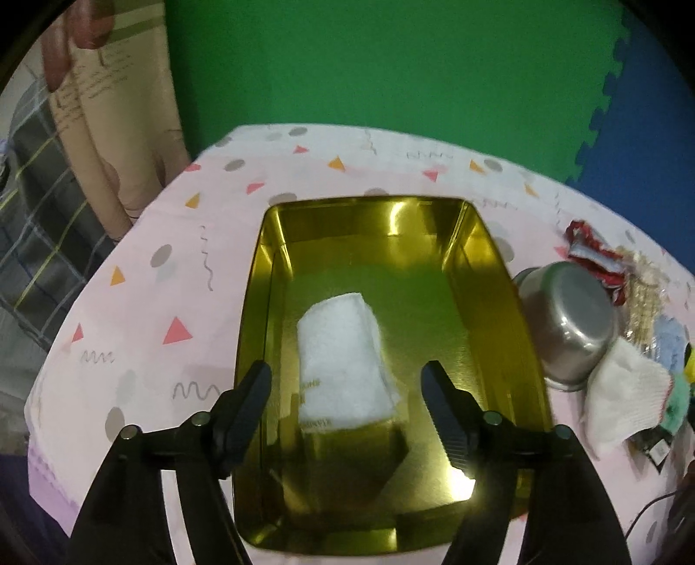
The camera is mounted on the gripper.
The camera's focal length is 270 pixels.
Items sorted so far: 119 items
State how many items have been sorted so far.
119 items
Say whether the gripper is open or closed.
It is open
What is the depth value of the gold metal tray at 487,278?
182 mm.
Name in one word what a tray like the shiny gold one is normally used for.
Serving
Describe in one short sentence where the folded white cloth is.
The folded white cloth is in the gold tray.
